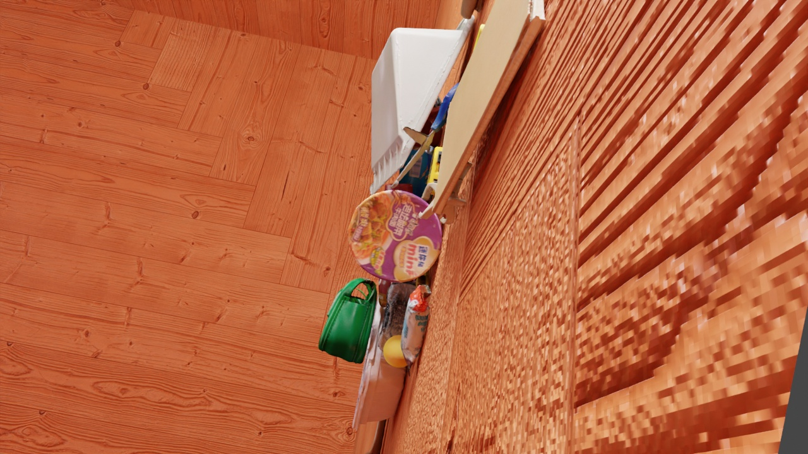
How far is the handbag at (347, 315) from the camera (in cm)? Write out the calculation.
Edges: (364, 278), (339, 357)
Physical size ≈ 12.0 cm
Size in pixels = √((364 − 339)² + (357 − 278)²) = 83 px
Focal length ≈ 580 px
Depth = focal length × physical size ÷ size in pixels = 580 × 12.0 ÷ 83 = 83.9 cm
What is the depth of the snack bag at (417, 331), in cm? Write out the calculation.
Edges: (424, 284), (408, 367)
Physical size ≈ 9.8 cm
Size in pixels = √((424 − 408)² + (367 − 284)²) = 85 px
Depth = focal length × physical size ÷ size in pixels = 580 × 9.8 ÷ 85 = 66.9 cm
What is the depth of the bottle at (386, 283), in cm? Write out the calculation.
Edges: (405, 184), (380, 304)
Physical size ≈ 17.5 cm
Size in pixels = √((405 − 380)² + (304 − 184)²) = 123 px
Depth = focal length × physical size ÷ size in pixels = 580 × 17.5 ÷ 123 = 82.5 cm
